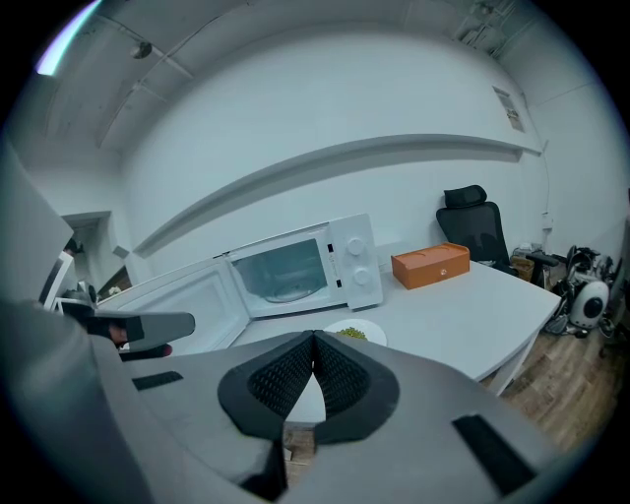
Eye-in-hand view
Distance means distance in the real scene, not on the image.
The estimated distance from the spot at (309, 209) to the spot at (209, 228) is ninety-three centimetres.
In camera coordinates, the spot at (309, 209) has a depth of one hundred six centimetres.
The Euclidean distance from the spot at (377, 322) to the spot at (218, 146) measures one hundred forty-seven centimetres.
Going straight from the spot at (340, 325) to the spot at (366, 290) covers eleven centimetres.
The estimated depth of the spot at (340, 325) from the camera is thirty-five centimetres.
